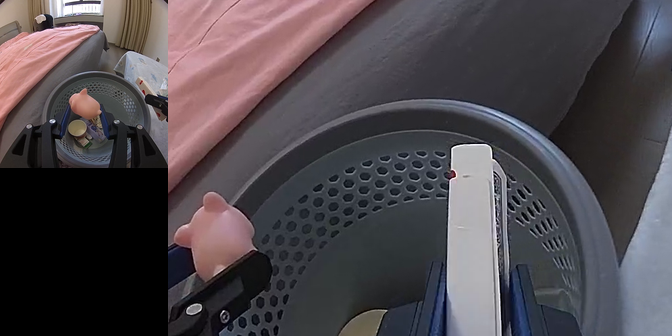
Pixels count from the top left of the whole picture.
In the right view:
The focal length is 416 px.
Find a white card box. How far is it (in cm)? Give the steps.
Position in the image: (473, 294)
Endpoints: (446, 307), (502, 308)
Apparent size = √((502 - 446)² + (308 - 307)²) = 56 px
Real size ≈ 1.5 cm
Distance = focal length × real size / apparent size = 416 × 1.5 / 56 = 11.1 cm
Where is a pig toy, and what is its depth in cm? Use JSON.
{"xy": [219, 234], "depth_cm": 15.4}
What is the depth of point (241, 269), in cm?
14.6
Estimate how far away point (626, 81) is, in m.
0.95
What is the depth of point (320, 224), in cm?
31.5
